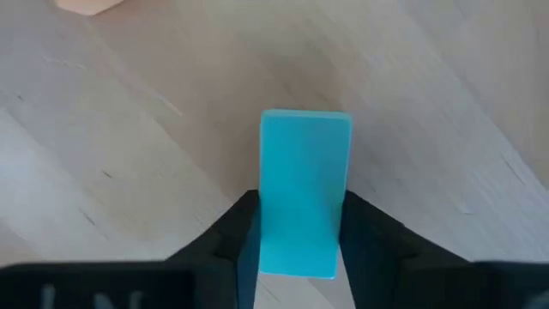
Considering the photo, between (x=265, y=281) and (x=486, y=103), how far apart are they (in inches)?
4.23

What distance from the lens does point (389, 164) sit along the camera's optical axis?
102mm

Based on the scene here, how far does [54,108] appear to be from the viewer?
10.7 cm

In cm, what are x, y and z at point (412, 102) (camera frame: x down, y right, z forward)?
(-1.8, 4.7, 9.5)

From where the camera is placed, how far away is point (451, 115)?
9.5cm

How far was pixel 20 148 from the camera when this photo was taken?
4.47 inches

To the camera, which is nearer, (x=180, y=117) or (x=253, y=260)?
(x=253, y=260)

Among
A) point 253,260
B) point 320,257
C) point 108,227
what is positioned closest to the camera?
point 253,260

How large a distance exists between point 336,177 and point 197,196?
0.183 ft

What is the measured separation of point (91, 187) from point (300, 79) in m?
0.096

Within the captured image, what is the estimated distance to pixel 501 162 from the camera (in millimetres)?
98

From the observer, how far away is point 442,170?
0.329 feet

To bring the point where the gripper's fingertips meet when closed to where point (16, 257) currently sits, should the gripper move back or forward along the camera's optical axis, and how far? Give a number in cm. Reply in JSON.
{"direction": "forward", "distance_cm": 2.1}

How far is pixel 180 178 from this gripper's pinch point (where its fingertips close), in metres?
0.048

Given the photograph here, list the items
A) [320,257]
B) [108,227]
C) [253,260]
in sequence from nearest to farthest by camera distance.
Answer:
1. [253,260]
2. [320,257]
3. [108,227]

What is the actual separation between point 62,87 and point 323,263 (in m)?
0.117

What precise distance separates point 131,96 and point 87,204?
0.053m

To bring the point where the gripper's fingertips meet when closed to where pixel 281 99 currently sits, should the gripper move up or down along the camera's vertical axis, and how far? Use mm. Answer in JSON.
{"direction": "up", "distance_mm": 38}

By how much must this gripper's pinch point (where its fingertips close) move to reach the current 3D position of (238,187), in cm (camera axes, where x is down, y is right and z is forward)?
(-0.6, -2.5, 0.0)

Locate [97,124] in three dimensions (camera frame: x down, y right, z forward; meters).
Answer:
(-0.012, -0.069, 0.107)

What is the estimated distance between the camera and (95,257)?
0.125 meters

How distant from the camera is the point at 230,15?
92mm

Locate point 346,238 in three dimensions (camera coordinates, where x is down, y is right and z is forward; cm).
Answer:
(2.6, 2.3, 8.8)

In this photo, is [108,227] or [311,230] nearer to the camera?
[311,230]

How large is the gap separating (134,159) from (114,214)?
28mm

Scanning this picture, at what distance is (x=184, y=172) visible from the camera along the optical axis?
0.109 m
